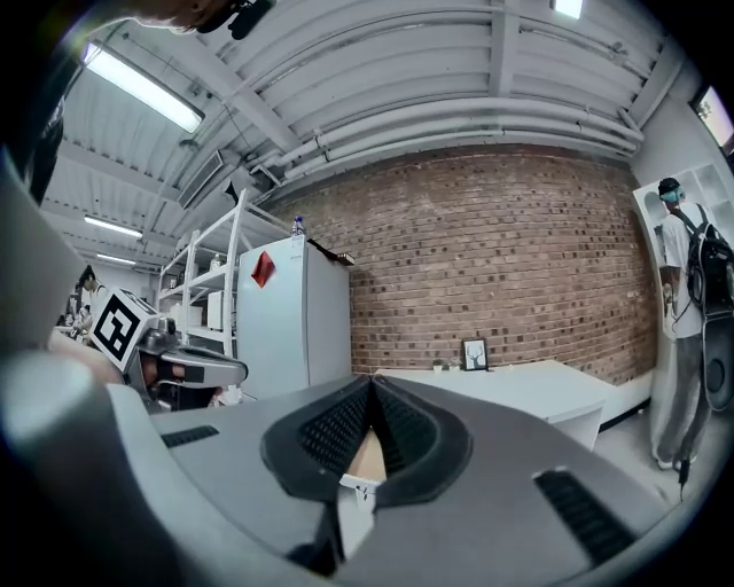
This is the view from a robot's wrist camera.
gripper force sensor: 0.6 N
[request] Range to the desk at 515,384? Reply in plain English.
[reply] Seen from the camera, the desk at 515,384 lies at a depth of 0.653 meters.
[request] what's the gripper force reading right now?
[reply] 0.6 N
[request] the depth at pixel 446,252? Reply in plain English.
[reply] The estimated depth of pixel 446,252 from the camera is 1.143 meters.
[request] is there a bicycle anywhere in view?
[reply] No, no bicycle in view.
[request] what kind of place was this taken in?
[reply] An indoor workshop-like room with a brick wall and a white ceiling with exposed pipes.
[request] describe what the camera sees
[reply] A fisheye view over a gripper with dark jaws, showing a fridge-like white cabinet, metal shelving, a white table with a framed deer picture, and a person with a backpack on the right.
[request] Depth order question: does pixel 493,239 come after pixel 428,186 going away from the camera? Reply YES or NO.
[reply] NO
